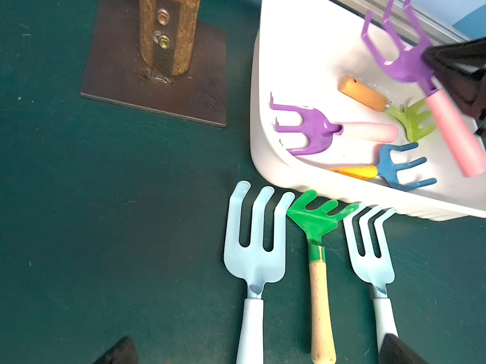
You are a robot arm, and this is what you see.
| fingertip-to-purple hand rake near (401,59) distance | 31.3 centimeters |
| fingertip-to-white storage box near (291,40) distance | 35.7 centimeters |
